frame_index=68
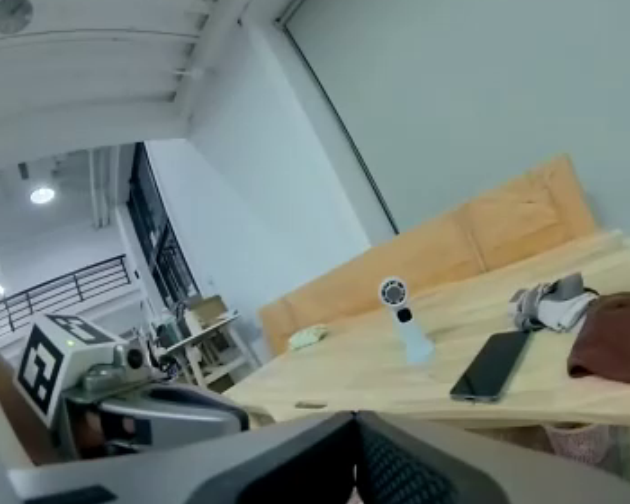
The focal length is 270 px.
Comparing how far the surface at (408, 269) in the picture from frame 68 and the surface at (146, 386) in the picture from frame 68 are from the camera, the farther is the surface at (408, 269) in the picture from frame 68.
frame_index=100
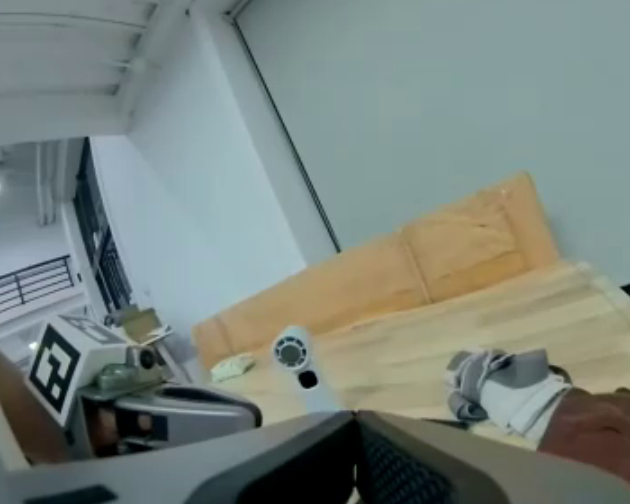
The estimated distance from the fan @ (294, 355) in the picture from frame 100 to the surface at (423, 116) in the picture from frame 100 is 99.9 cm.
